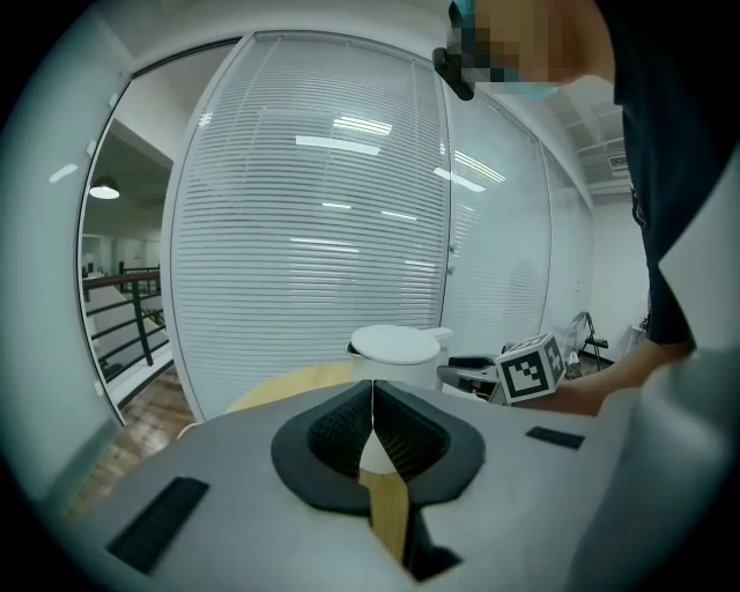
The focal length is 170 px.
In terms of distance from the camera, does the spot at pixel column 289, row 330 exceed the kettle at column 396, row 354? yes
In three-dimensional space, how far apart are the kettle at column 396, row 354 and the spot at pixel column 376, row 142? approx. 779 millimetres
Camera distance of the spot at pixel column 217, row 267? approx. 487 millimetres
